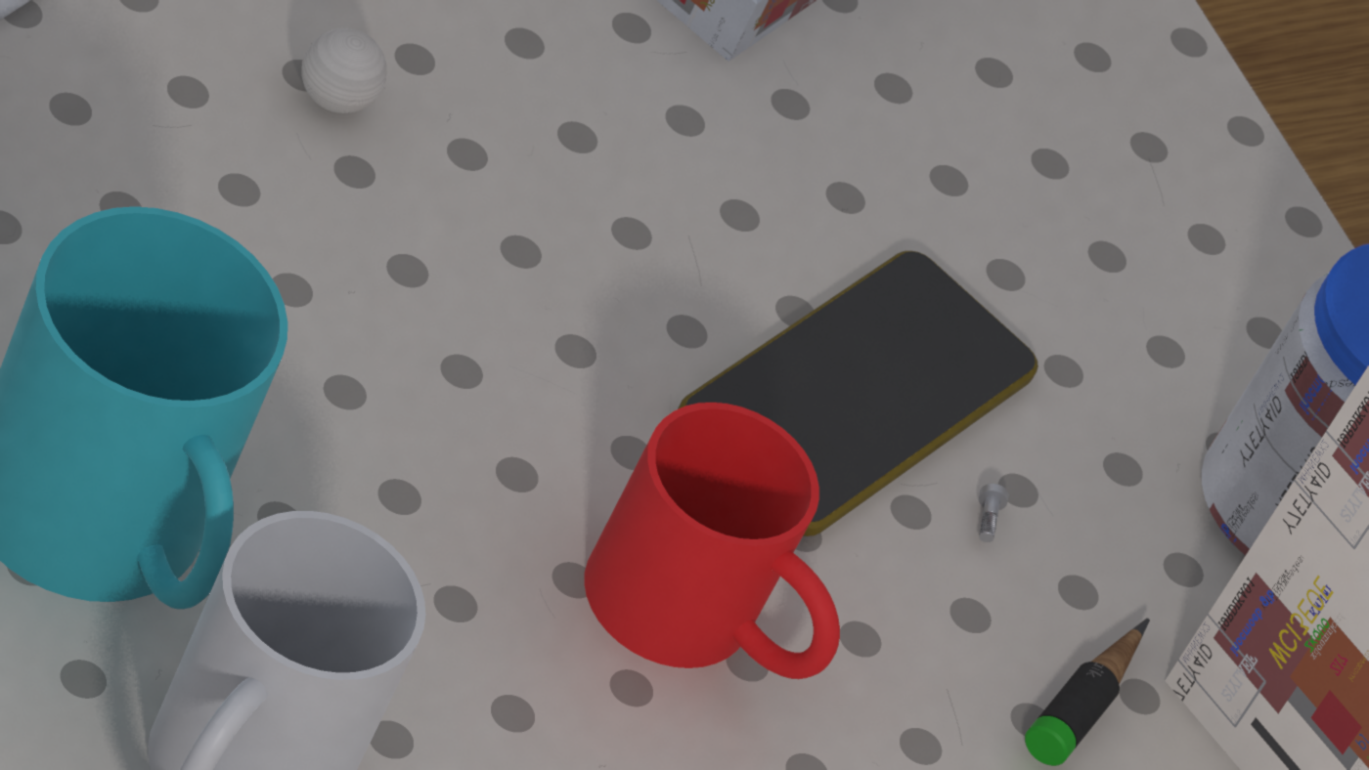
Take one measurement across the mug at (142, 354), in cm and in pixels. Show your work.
Real size ~ 14.4 cm
Edge pixels: (75, 598), (182, 214)
Size in the image = sqrt((182 - 75)**2 + (598 - 214)**2) = 399 px
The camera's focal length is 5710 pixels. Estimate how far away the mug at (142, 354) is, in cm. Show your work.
Distance = focal length * real size / size in the image = 5710 * 14.4 / 399 = 206.1 cm
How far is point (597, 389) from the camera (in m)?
2.20
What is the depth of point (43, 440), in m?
2.00
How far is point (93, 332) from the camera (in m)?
2.07
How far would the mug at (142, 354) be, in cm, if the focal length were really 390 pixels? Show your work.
Distance = focal length * real size / size in the image = 390 * 14.4 / 399 = 14.1 cm
